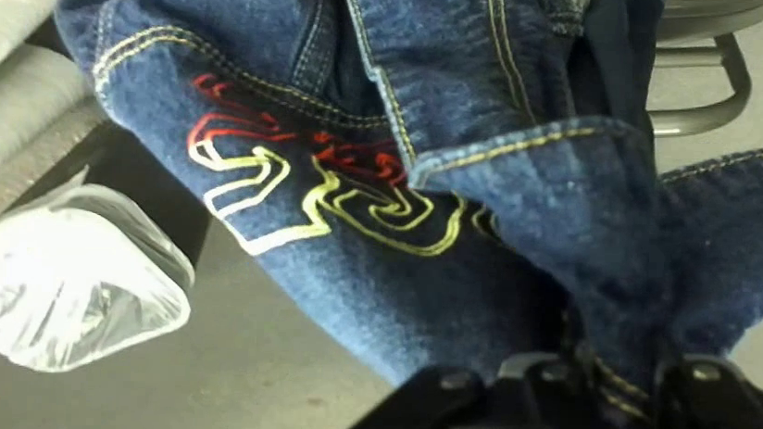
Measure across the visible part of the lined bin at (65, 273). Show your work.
Actual size: about 27.9 cm
Edges: (15, 209), (109, 355)
Size in the image = sqrt((109 - 15)^2 + (355 - 209)^2) = 174 px
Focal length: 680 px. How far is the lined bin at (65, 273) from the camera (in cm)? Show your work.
Depth = focal length * actual size / size in the image = 680 * 27.9 / 174 = 109.0 cm
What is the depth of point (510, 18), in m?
0.168
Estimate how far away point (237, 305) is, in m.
1.852
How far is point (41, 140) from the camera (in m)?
1.394
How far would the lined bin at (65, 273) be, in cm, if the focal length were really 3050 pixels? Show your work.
Depth = focal length * actual size / size in the image = 3050 * 27.9 / 174 = 489.1 cm
